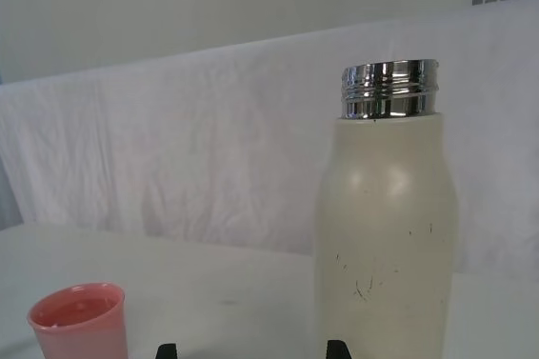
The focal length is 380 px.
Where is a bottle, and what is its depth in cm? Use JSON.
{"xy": [388, 211], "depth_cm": 15.8}
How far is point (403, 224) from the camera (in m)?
0.156
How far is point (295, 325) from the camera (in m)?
0.387
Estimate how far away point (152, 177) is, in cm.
72.8
